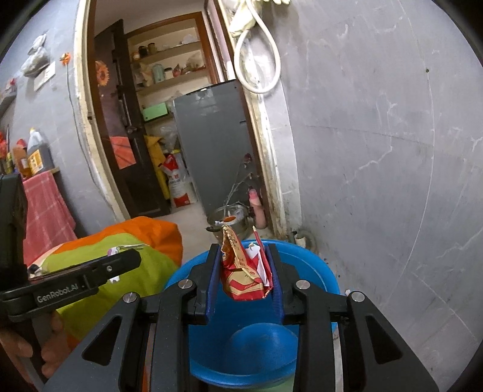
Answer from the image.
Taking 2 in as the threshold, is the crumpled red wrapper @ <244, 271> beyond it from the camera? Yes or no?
Yes
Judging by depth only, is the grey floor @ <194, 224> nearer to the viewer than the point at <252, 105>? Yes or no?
No
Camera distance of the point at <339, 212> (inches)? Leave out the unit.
23.0
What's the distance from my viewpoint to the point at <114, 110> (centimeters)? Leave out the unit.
114.8
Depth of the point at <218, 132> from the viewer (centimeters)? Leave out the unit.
104.7
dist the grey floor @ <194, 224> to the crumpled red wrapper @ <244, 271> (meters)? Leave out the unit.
1.304
